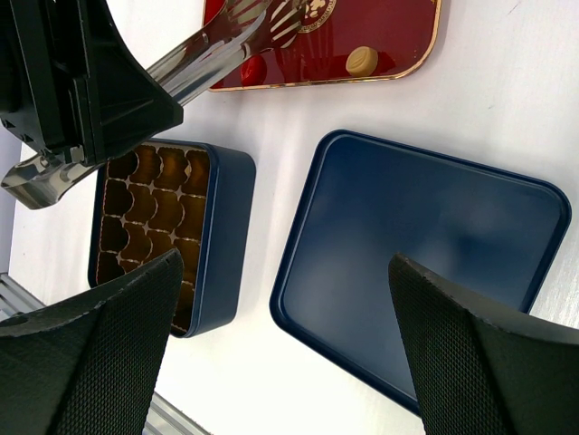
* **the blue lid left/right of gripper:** right
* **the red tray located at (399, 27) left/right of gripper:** right
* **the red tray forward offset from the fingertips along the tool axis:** 8.2 inches
